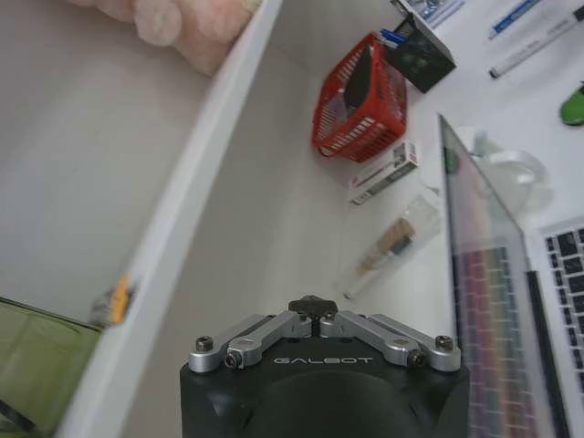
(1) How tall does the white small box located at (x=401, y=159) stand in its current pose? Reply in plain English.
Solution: As it sits, the white small box located at (x=401, y=159) is 23 mm tall.
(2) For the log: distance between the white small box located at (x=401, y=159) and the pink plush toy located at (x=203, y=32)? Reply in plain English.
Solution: The Euclidean distance from the white small box located at (x=401, y=159) to the pink plush toy located at (x=203, y=32) measures 370 mm.
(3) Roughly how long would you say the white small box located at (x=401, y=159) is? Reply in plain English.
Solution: Based on the photo, the length of the white small box located at (x=401, y=159) is estimated at 150 mm.
